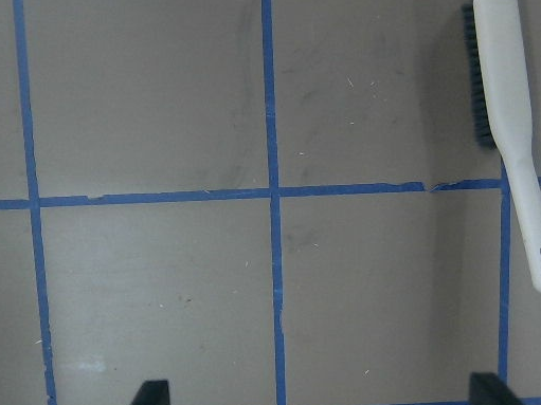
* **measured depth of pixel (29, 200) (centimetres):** 50.3
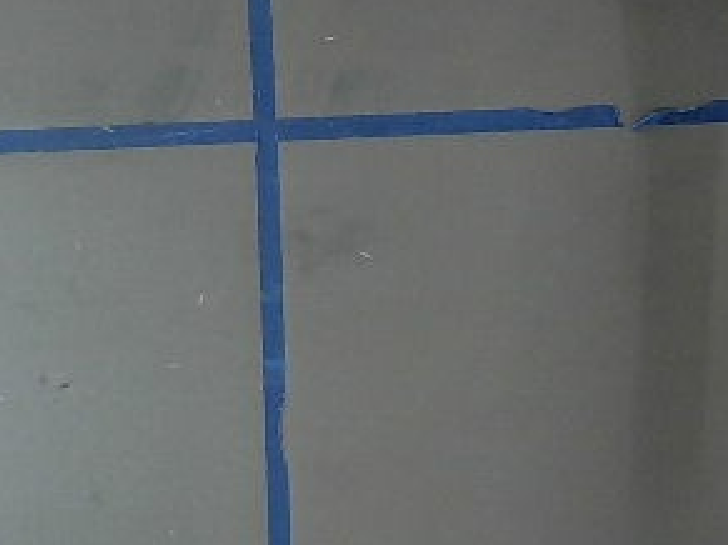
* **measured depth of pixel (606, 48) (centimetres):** 50.4
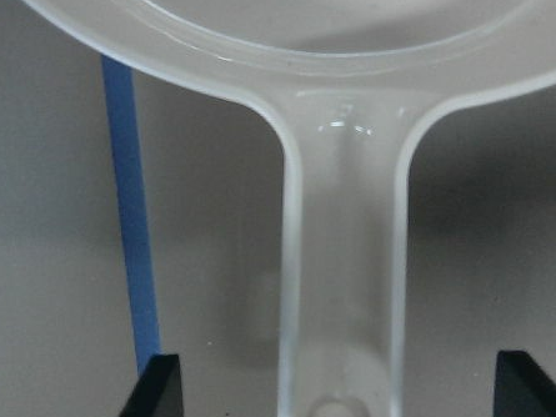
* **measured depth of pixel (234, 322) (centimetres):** 22.8
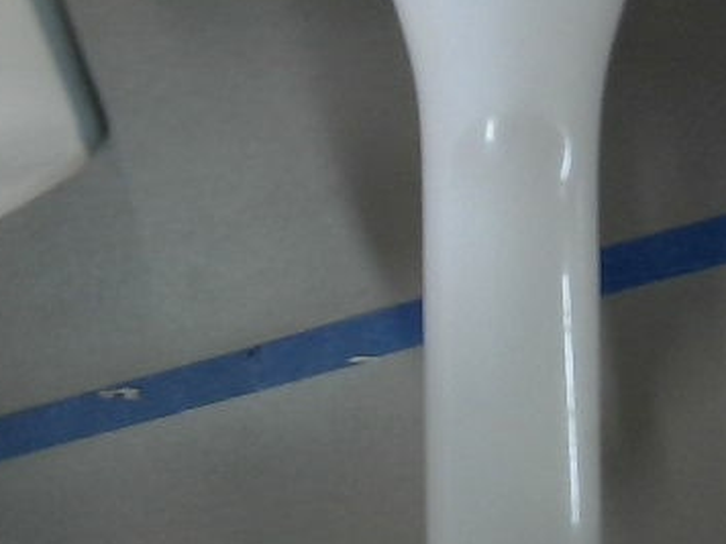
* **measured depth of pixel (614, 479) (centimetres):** 20.2
